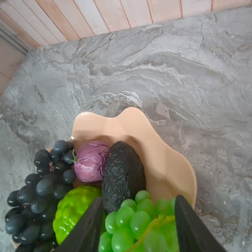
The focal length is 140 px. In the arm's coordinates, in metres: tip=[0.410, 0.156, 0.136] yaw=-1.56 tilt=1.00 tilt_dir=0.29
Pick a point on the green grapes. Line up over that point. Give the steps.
Green grapes: pixel (130, 220)
Where the gripper would land: (156, 202)
Gap right in the picture ≈ -0.020 m
Gap up in the picture ≈ -0.013 m
Picture right, in the arm's axes = (cos(yaw), sin(yaw)) = (cos(-1.56), sin(-1.56)) = (0.011, -1.000)
Picture up, in the arm's axes = (-sin(yaw), cos(yaw)) = (1.000, 0.011)
Move = gap right * picture right + gap up * picture up = -0.020 * (0.011, -1.000) + (-0.013) * (1.000, 0.011) = (-0.013, 0.020) m
New position = tip + move = (0.410, 0.156) + (-0.013, 0.020) = (0.397, 0.176) m
Distance to move = sqrt((-0.013)^2 + 0.020^2) = 0.024 m
Lined up before the move (within 0.02 m)? 0.024 >= 0.02, so no
